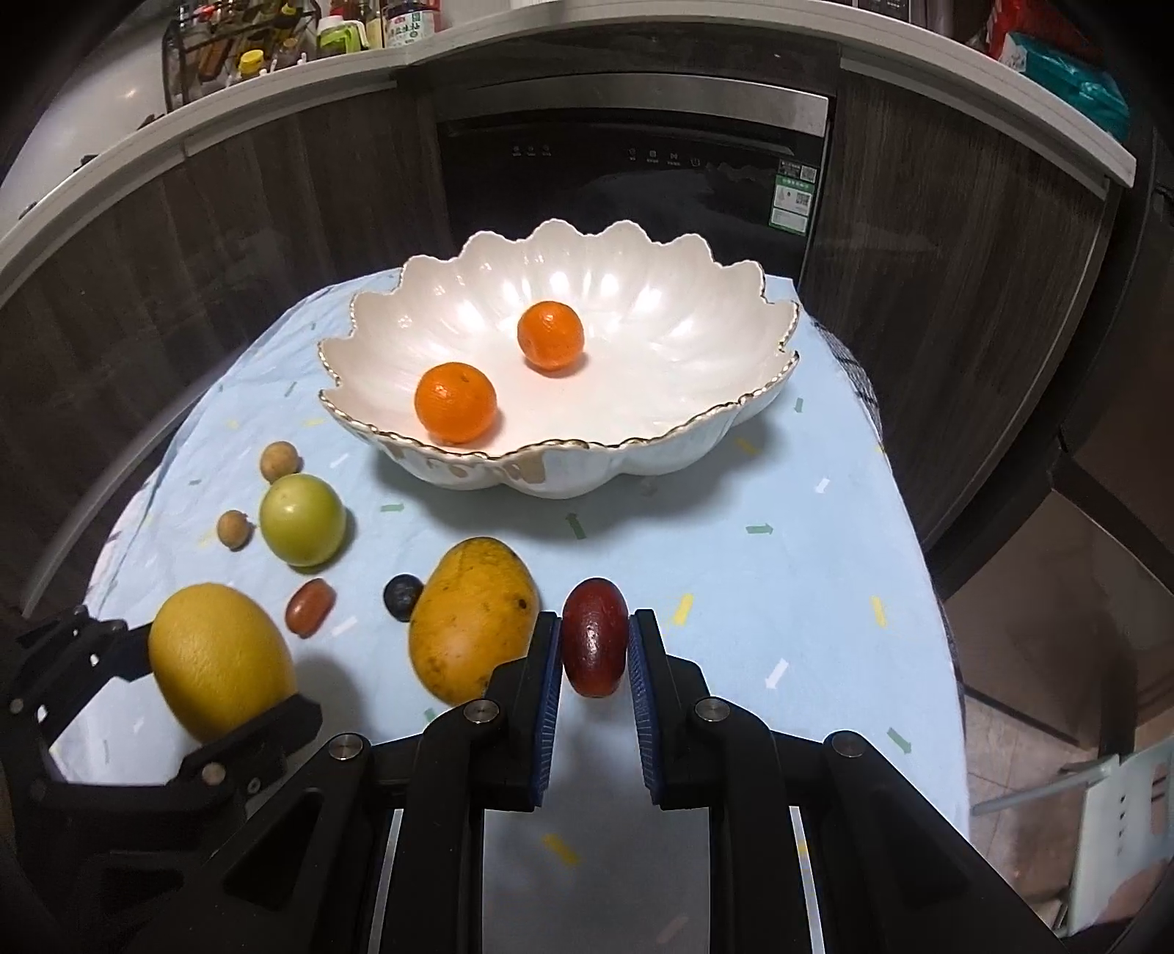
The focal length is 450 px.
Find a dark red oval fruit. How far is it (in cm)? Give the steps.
Location: (593, 638)
Edges: (595, 577), (595, 698)
Size in the image = 698 − 577 = 121 px
Physical size ≈ 3.3 cm
Depth = focal length × physical size ÷ size in the image = 450 × 3.3 ÷ 121 = 12.3 cm
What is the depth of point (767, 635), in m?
0.176
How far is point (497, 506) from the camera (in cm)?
22.6
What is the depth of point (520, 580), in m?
0.172
